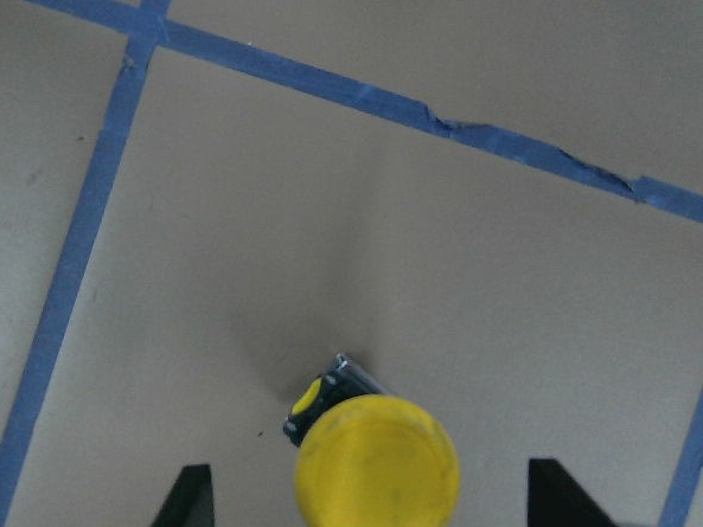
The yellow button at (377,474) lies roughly 1.6 inches from the fingertips.
